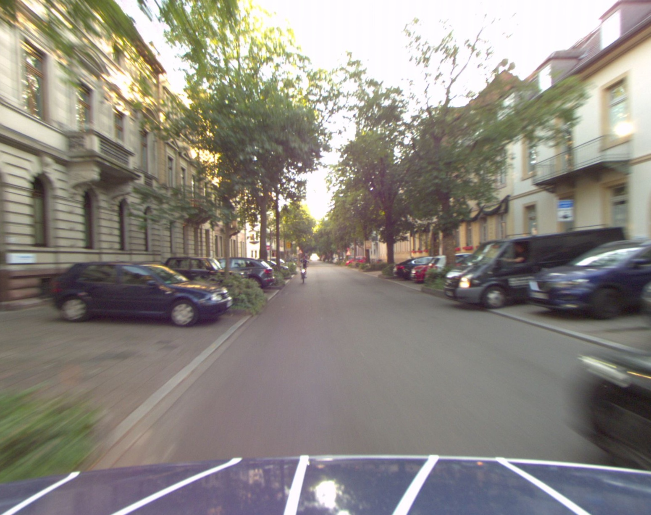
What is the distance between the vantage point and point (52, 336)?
757 cm

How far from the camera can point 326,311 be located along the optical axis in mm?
12232

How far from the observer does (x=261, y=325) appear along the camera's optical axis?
9.80 meters

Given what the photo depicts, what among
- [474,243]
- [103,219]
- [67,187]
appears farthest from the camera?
[474,243]

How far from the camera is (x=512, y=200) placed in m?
22.5

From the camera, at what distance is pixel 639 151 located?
14.0 m

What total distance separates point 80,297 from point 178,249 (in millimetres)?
14905

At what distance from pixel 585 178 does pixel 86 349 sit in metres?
17.8

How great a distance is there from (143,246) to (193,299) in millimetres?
11691

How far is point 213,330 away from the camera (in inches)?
346

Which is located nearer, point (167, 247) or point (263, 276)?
point (263, 276)

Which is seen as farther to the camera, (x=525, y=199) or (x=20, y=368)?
(x=525, y=199)

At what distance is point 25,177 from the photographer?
10.6 meters

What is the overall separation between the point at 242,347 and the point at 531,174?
19863 mm

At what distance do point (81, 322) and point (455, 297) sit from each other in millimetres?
9543

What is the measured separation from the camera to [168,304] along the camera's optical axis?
26.9ft

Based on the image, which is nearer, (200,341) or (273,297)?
(200,341)

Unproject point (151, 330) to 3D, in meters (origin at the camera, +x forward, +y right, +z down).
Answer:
(8.52, -4.00, 1.67)

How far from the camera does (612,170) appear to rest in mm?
14345

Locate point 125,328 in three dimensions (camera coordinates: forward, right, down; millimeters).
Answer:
(8685, -4705, 1667)

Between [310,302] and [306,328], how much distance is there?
5.66 metres

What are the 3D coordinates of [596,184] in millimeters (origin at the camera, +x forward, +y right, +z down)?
(16005, 10772, -2904)

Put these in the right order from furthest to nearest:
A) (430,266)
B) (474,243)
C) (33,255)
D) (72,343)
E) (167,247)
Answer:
1. (474,243)
2. (167,247)
3. (430,266)
4. (33,255)
5. (72,343)
